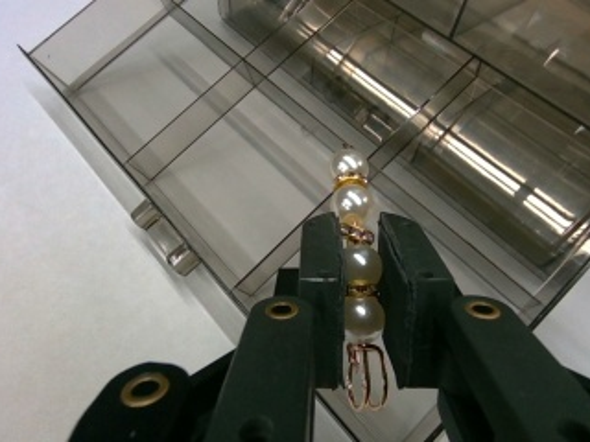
Input: what depth is the point at x=74, y=232 at
Answer in cm. Roughly is fine.
Output: 17 cm
Input: What is the depth value of the point at x=439, y=19? Answer in cm. Roughly is fine.
Output: 14 cm
Input: distance camera the point at x=579, y=26
Answer in cm. Roughly is fine.
Output: 10 cm
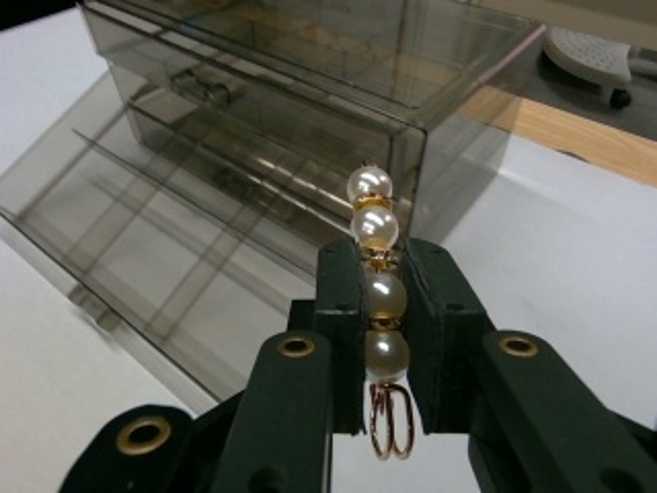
Input: what depth is the point at x=177, y=317 at
Answer in cm. Roughly is fine.
Output: 24 cm
Input: What is the depth value of the point at x=107, y=327? Answer in cm. Roughly is fine.
Output: 22 cm
Input: distance camera the point at x=62, y=83
Answer in cm. Roughly is fine.
Output: 41 cm
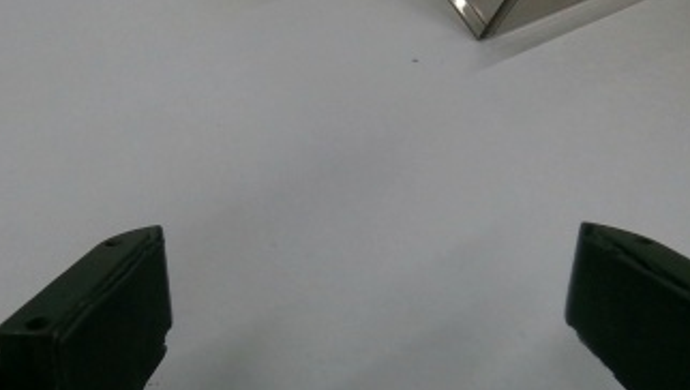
Input: what depth is the point at x=206, y=247 at
Answer in cm. Roughly is fine.
Output: 14 cm
Input: What is the depth value of the point at x=489, y=78? Answer in cm. Roughly is fine.
Output: 19 cm
Input: distance camera the point at x=309, y=174
Answer in cm. Roughly is fine.
Output: 16 cm
